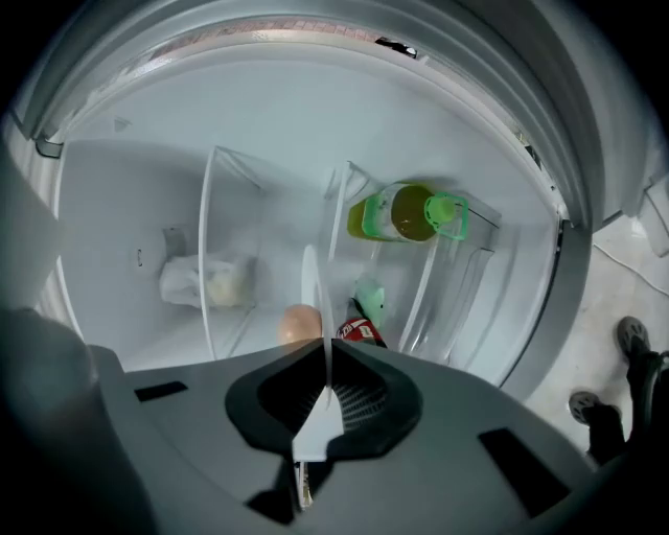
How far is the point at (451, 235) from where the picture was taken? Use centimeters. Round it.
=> 19 cm
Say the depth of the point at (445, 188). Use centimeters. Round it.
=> 21 cm
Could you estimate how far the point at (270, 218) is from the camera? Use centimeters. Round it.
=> 47 cm
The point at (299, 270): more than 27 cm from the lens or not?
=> yep
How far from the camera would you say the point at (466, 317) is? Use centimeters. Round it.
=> 26 cm
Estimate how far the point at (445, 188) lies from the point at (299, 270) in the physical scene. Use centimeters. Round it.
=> 45 cm
